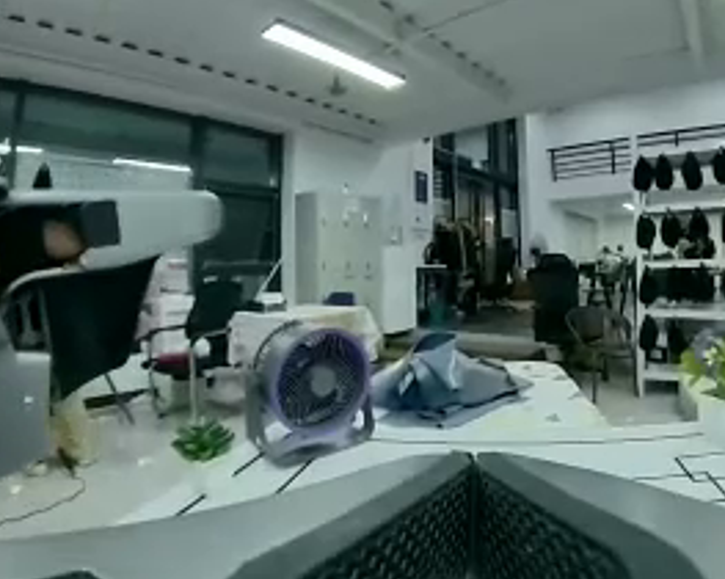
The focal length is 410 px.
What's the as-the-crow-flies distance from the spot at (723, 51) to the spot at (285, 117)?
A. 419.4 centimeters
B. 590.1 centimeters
A
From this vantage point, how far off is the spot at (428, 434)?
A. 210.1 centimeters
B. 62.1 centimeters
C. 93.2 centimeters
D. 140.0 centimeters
B
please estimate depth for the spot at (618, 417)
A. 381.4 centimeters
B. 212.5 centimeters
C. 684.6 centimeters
B
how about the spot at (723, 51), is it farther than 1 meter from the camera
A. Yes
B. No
A
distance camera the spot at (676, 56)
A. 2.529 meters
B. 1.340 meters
A
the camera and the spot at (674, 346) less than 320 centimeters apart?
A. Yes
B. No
A
